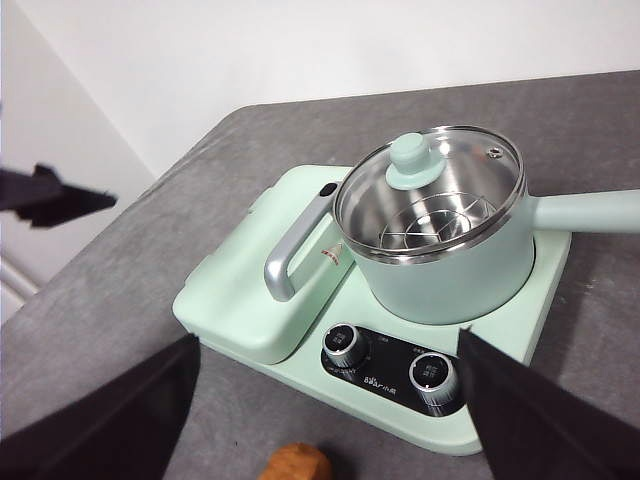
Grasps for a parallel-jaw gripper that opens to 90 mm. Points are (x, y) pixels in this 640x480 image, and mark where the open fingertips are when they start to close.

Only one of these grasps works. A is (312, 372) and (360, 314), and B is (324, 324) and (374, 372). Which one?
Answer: B

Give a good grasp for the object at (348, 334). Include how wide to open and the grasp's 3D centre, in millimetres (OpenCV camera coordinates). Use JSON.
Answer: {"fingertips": [[322, 327], [374, 372]], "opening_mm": 74, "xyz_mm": [16, 96, 395]}

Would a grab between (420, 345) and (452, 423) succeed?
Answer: No

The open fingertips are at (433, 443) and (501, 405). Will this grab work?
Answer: No

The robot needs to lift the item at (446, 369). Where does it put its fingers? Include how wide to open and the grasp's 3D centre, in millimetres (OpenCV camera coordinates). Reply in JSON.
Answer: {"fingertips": [[403, 397], [468, 368]], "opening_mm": 54, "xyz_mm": [81, 109, 341]}

